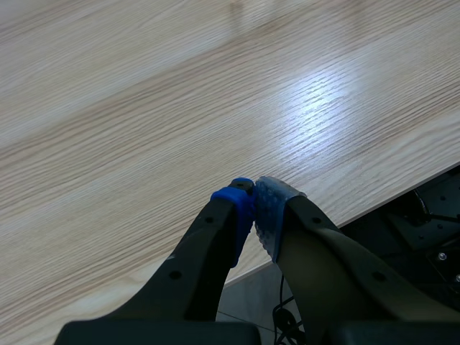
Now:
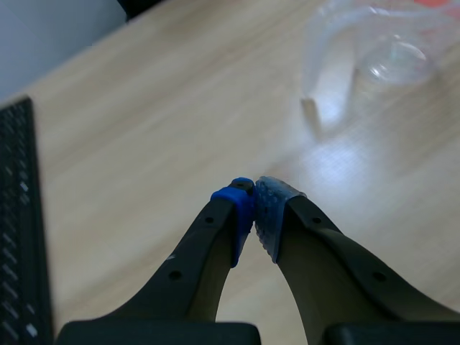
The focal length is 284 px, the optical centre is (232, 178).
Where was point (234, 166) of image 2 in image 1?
[155, 55]
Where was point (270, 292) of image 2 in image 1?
[157, 161]
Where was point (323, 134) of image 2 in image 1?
[244, 33]
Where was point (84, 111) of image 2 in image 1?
out of view
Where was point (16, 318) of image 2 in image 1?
out of view
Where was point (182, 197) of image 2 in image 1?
[100, 78]
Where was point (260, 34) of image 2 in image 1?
out of view
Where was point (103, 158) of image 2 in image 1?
[31, 39]
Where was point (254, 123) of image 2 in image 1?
[183, 19]
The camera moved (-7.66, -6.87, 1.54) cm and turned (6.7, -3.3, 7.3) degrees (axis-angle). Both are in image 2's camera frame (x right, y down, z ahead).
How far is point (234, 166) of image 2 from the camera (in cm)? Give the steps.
Match in image 1: (155, 55)
Lens distortion: small
Corrected for the turn = (155, 55) rotated by (-6.7, 3.3, -7.3) degrees = (163, 103)
Disparity in x = 163 - 234 = -71 px
Pixels from centre = 163 - 232 = -69 px
Depth = (focal length · move right - pixels from centre · move ahead) / disparity = (284 · (-7.66) - (-69) · 1.54) / (-71) = (-2175.44 - (-106.26)) / (-71) = -2069.18 / (-71) = 29.1 cm
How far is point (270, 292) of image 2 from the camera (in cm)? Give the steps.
Match in image 1: (157, 161)
Lens distortion: small
Corrected for the turn = (157, 161) rotated by (-6.7, 3.3, -7.3) degrees = (175, 203)
Disparity in x = 175 - 270 = -95 px
Pixels from centre = 175 - 232 = -57 px
Depth = (focal length · move right - pixels from centre · move ahead) / disparity = (284 · (-7.66) - (-57) · 1.54) / (-95) = (-2175.44 - (-87.78)) / (-95) = -2087.66 / (-95) = 22.0 cm
